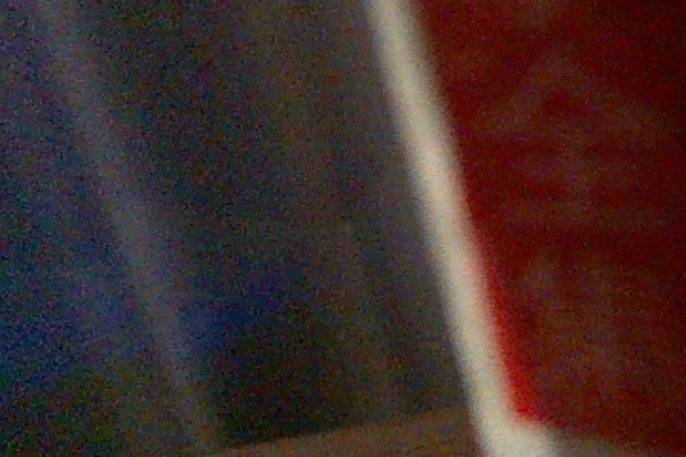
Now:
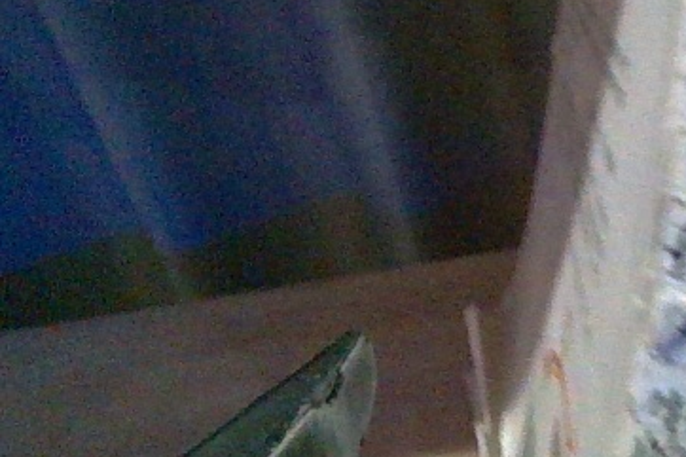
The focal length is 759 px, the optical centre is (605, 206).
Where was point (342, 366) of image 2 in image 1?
on the gripper
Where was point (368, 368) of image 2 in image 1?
on the gripper
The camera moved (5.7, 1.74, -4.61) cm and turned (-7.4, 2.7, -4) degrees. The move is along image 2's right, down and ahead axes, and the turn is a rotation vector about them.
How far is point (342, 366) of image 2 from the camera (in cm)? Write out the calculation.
Match in image 1: it moves with the camera, so can't triangulate
Depth by eye ≈ 9.1 cm
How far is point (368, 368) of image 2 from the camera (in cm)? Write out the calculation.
Match in image 1: it moves with the camera, so can't triangulate
Depth by eye ≈ 10.1 cm
